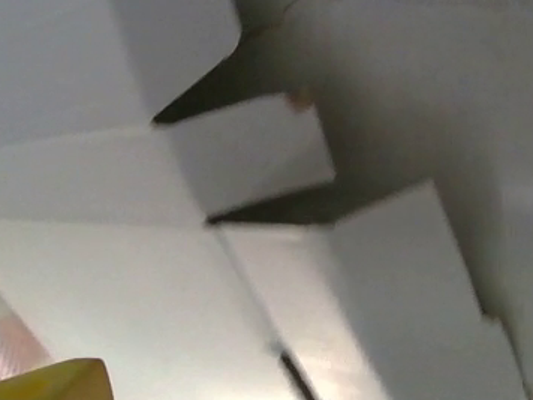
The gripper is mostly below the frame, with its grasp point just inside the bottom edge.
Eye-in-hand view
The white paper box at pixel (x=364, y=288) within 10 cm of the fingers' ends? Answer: Yes
